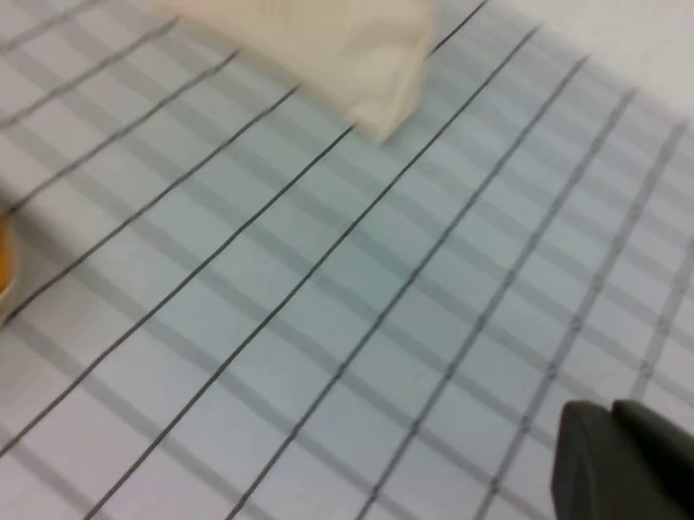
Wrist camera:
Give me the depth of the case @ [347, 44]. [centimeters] 40.1 centimeters
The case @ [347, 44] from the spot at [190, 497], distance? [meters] 0.271 meters
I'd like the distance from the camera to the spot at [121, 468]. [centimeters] 29.4 centimeters
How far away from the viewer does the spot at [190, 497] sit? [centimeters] 29.4 centimeters
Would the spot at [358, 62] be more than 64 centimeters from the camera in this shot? nope
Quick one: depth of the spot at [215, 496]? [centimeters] 29.7 centimeters
